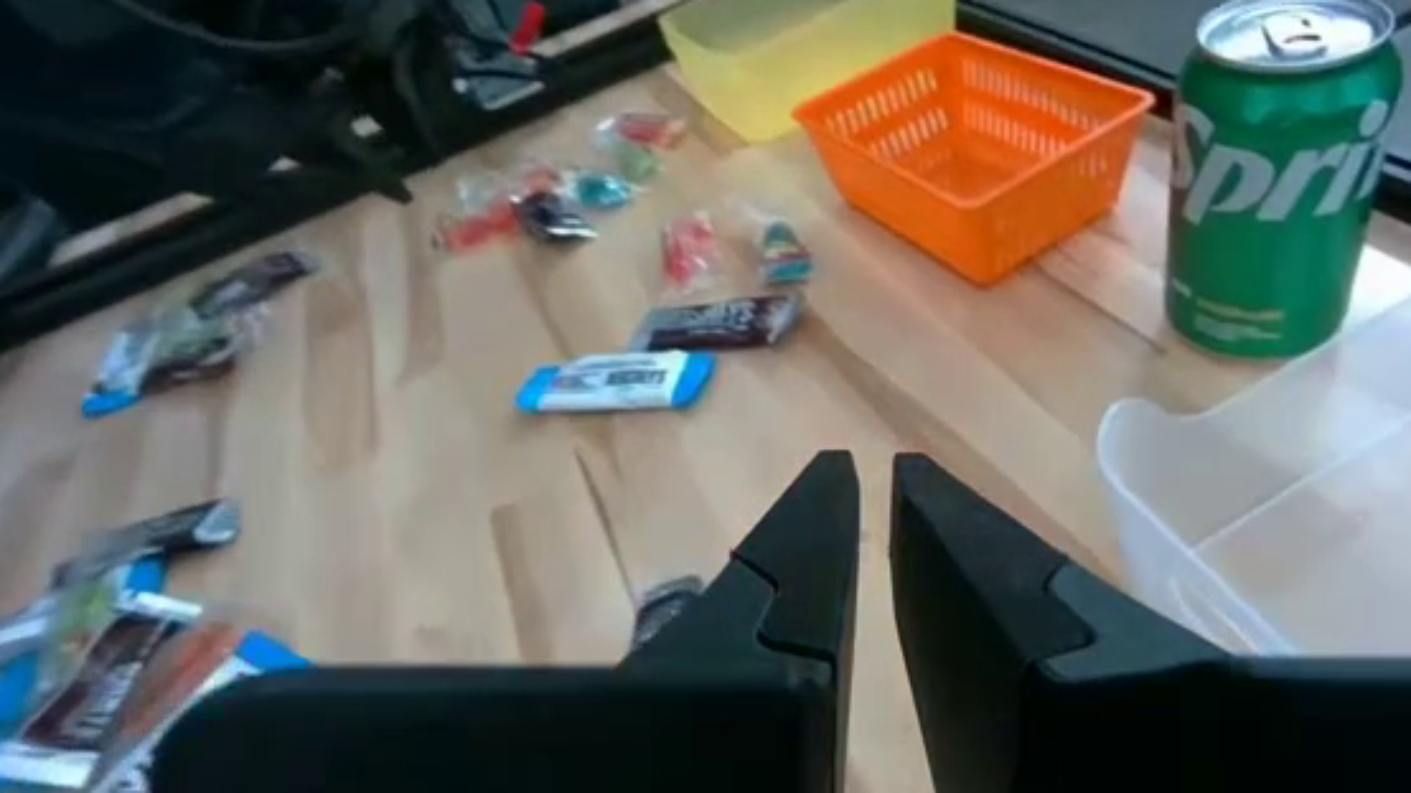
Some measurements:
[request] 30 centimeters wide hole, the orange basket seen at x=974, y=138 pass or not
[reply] Yes
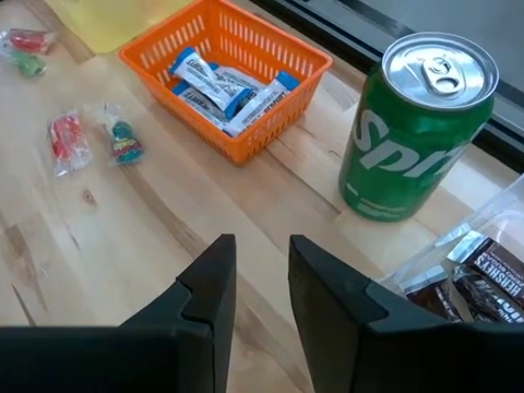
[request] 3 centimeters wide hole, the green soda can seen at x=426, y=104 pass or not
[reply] No
